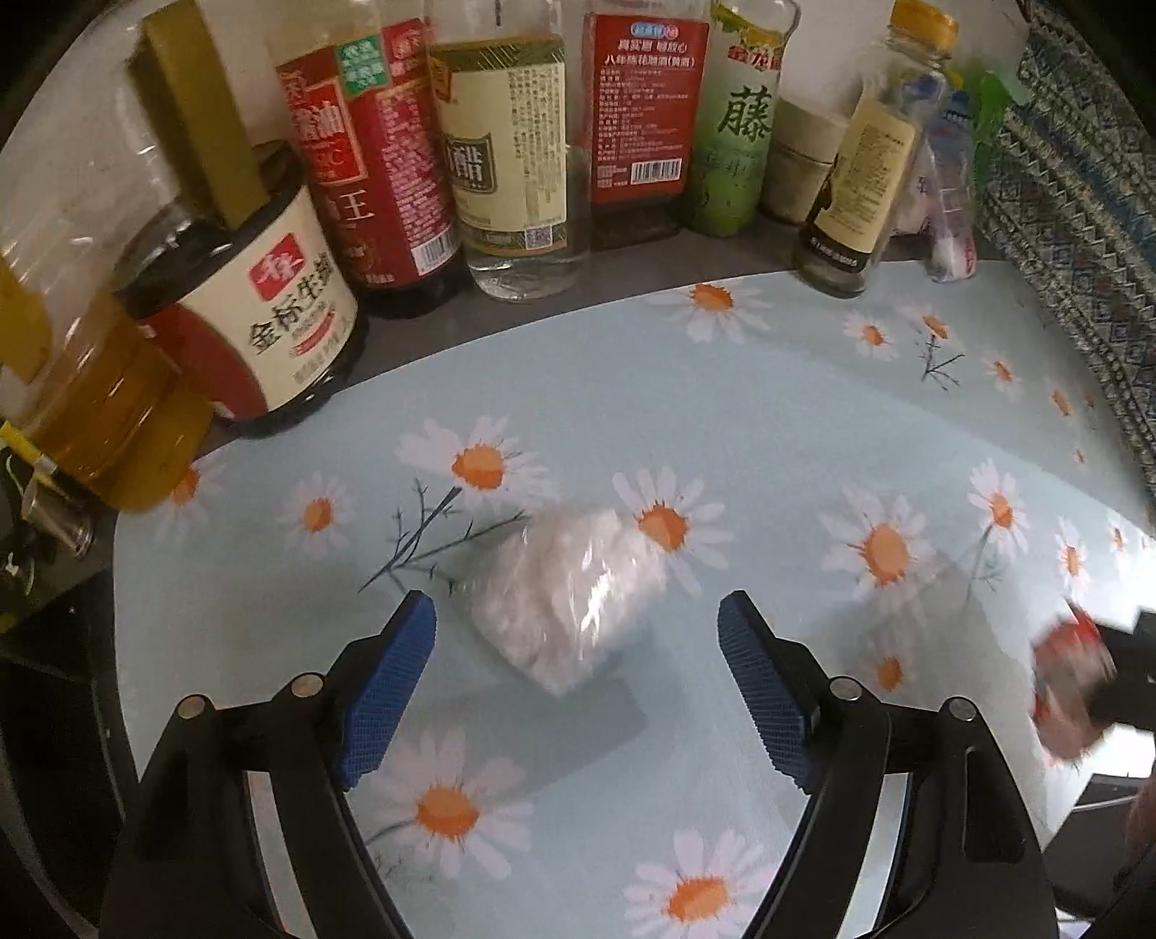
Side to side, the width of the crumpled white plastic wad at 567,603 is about 5.5 centimeters.
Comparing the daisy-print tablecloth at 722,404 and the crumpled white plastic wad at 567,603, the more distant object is the daisy-print tablecloth.
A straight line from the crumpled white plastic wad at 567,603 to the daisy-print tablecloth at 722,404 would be 11.9 centimeters long.
